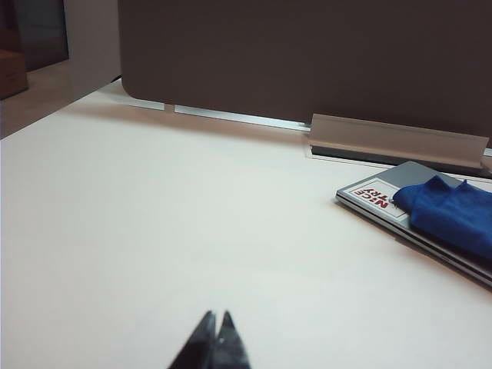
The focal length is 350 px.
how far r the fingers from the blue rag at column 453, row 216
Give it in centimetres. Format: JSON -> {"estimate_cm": 40.0}
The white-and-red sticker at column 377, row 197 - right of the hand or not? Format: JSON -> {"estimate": true}
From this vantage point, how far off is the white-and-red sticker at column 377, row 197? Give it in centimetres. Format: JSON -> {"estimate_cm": 49.9}
